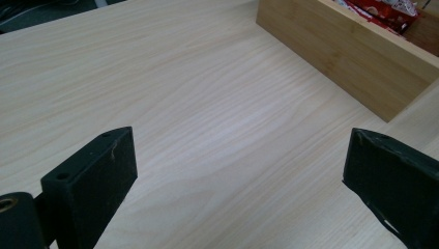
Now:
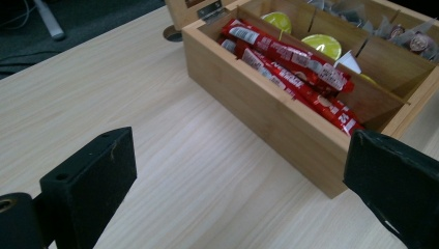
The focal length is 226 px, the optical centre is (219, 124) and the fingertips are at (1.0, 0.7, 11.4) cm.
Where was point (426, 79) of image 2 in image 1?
out of view
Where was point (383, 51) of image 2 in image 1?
out of view
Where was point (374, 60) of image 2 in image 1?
out of view
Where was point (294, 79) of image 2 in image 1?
[366, 13]
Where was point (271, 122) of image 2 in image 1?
[340, 50]
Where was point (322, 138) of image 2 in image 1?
[395, 51]
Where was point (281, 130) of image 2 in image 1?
[348, 55]
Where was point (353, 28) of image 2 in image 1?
out of view
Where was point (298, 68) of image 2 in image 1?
[371, 3]
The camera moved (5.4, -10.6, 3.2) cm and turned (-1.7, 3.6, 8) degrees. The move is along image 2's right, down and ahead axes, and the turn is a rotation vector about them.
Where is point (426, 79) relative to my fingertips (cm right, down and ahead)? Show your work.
In image 1: out of view, so can't triangulate
Depth by eye ≈ 20.7 cm
Right of the camera ≈ 19.1 cm
Down from the camera ≈ -4.2 cm
From the fingertips = (right, down, depth) - fingertips = (19.1, -4.2, 20.7) - (1.0, 0.7, 11.4) = (18.1, -4.9, 9.3) cm
Between the fingers? no
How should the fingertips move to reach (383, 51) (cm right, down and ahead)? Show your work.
In image 1: out of view, so can't triangulate
Depth by eye ≈ 24.6 cm
Right of the camera ≈ 18.1 cm
Down from the camera ≈ -8.1 cm
From the fingertips = (right, down, depth) - fingertips = (18.1, -8.1, 24.6) - (1.0, 0.7, 11.4) = (17.1, -8.8, 13.2) cm
Between the fingers? no
